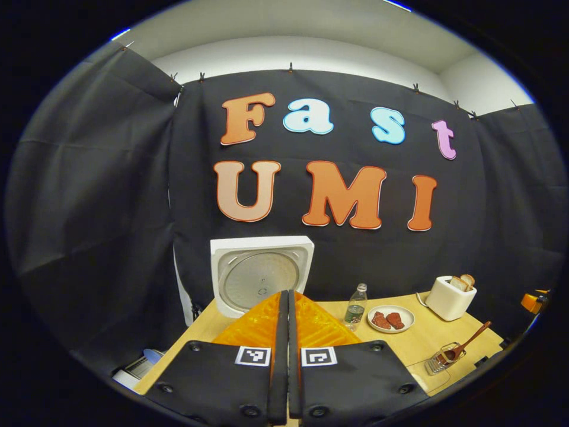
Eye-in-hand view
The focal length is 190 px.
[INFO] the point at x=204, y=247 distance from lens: 0.914 m
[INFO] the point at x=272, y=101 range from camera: 0.770 m
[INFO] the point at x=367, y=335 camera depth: 0.475 m
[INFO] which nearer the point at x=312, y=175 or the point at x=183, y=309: The point at x=312, y=175
